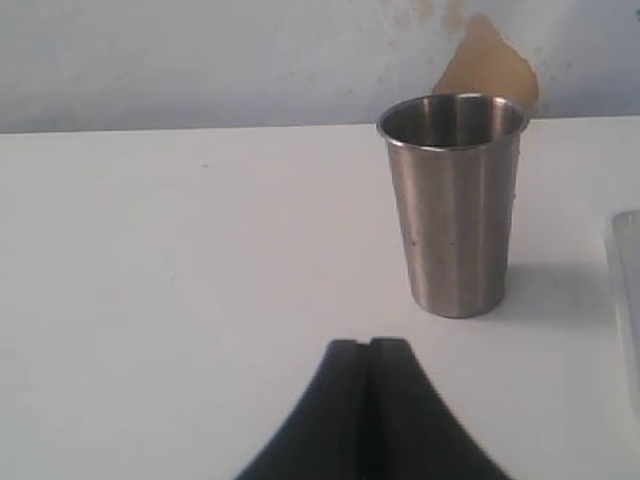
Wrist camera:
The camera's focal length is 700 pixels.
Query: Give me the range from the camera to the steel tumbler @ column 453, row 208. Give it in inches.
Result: 14.6 inches
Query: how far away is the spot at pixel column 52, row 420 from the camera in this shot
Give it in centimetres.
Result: 40.0 centimetres
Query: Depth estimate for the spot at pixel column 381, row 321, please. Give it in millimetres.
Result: 439 millimetres
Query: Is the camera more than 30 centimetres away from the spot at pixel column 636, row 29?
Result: yes
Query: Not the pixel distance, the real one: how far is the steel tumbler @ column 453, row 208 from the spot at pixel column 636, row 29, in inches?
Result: 16.6 inches
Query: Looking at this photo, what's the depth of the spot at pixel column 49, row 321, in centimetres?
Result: 48.1 centimetres
